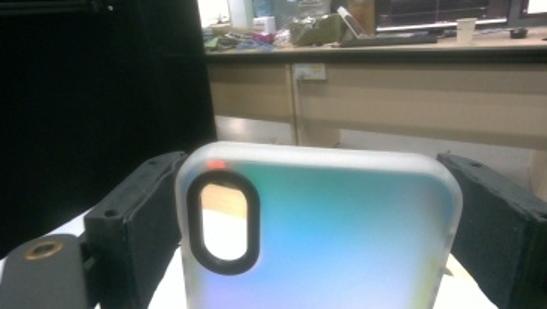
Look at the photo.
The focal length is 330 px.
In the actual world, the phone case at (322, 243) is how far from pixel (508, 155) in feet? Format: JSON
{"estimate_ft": 8}
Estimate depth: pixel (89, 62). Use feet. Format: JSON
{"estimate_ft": 4}
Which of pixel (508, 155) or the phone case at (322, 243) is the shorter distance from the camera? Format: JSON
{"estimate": "phone case at (322, 243)"}
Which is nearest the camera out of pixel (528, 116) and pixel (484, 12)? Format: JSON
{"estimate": "pixel (528, 116)"}
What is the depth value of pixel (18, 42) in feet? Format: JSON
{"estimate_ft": 4}
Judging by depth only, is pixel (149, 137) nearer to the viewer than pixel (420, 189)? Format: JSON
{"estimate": false}
